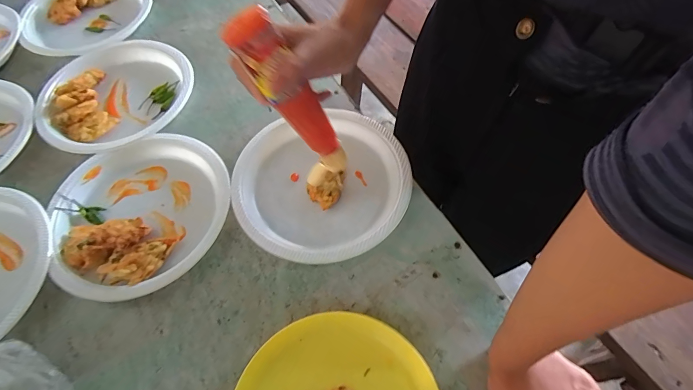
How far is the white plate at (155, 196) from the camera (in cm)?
42.7
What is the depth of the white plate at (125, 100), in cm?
53.0
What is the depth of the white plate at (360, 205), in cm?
43.4
